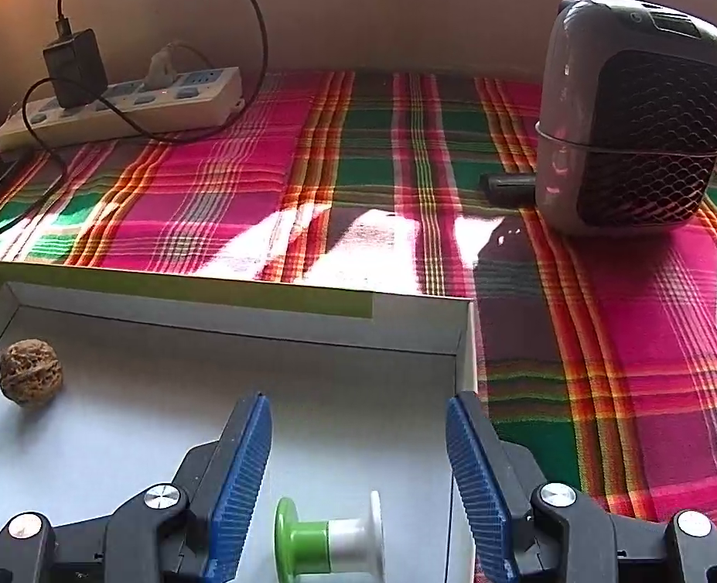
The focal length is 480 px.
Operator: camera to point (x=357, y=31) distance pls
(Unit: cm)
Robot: 40 centimetres.
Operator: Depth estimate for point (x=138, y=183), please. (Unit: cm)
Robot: 30 centimetres.
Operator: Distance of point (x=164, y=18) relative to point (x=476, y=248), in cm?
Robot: 39 centimetres.
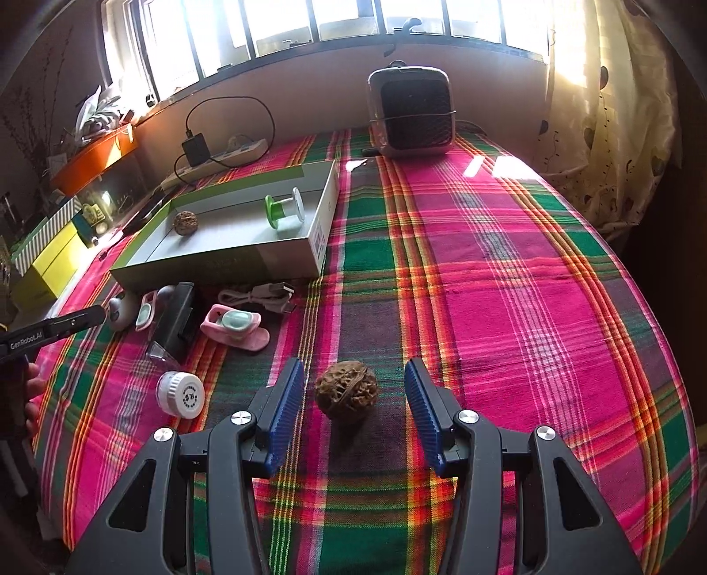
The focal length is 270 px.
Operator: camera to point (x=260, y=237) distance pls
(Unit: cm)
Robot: 25 centimetres.
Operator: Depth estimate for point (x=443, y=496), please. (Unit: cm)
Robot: 9 centimetres.
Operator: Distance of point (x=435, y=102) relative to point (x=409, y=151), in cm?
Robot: 8 centimetres.
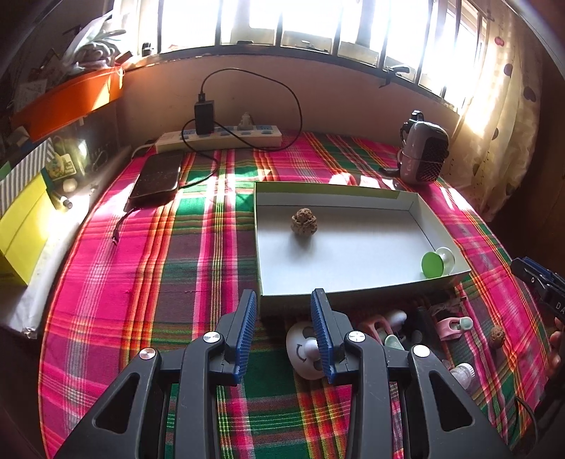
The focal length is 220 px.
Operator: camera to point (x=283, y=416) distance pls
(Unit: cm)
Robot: 12 centimetres.
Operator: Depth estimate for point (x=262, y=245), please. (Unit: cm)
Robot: 22 centimetres.
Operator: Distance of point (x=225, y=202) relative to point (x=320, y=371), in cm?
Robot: 22 centimetres.
